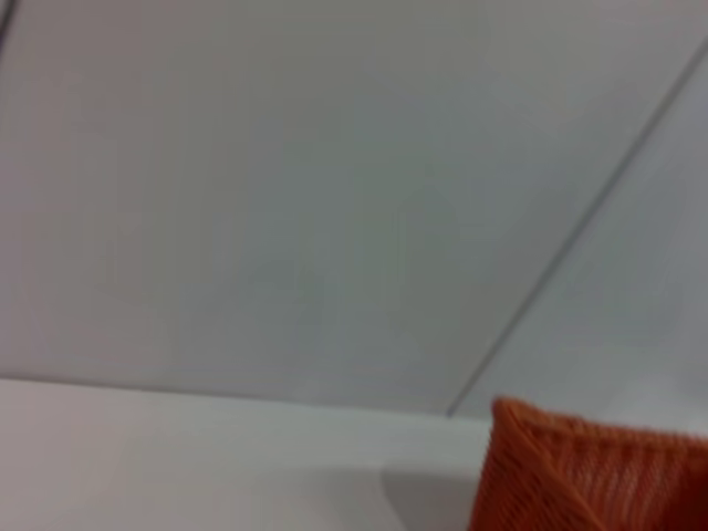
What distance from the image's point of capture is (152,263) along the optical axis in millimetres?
372

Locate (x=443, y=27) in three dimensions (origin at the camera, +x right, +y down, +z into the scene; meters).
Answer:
(0.053, -0.133, 0.372)

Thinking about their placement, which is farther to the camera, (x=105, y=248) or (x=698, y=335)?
(x=698, y=335)

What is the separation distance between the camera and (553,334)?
1.868 feet

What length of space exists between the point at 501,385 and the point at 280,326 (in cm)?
23.4

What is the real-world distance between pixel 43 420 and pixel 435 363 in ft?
0.930

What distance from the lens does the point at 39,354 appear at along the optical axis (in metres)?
0.372

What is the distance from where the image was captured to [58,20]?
28.8 cm

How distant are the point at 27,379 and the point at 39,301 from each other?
0.171 feet

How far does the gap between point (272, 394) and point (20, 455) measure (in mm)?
174

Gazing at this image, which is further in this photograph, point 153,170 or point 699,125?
point 699,125

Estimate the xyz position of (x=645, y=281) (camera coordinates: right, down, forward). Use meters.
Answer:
(0.257, 0.011, 0.584)

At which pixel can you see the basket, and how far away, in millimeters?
(586, 470), 466 millimeters

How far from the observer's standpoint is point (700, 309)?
0.646 meters

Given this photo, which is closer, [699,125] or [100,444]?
[100,444]

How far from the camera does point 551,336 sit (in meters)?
0.570

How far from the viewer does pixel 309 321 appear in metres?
0.445

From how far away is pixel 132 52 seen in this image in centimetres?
30.7
